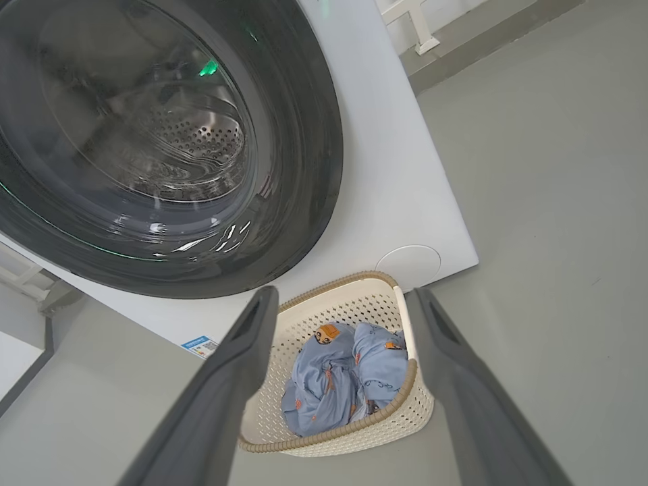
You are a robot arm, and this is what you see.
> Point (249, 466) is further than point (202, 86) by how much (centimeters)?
18.0
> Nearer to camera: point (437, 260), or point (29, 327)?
point (437, 260)
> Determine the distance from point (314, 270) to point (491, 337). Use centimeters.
27.4
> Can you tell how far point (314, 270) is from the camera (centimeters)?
52.6
